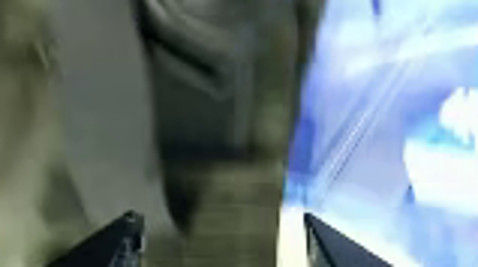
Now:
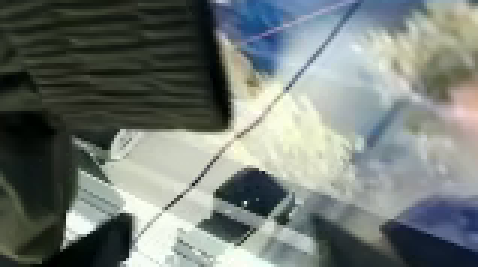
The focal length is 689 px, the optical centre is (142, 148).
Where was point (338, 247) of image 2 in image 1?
on the gripper
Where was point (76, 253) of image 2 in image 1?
on the gripper
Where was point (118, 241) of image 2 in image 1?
on the gripper
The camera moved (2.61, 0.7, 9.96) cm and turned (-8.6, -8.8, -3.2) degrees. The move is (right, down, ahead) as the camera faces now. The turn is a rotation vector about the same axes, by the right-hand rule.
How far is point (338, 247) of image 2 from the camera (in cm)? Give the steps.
Match in image 1: it moves with the camera, so can't triangulate
Depth ≈ 14.4 cm
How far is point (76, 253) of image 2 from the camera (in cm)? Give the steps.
Match in image 1: it moves with the camera, so can't triangulate
Depth ≈ 13.9 cm
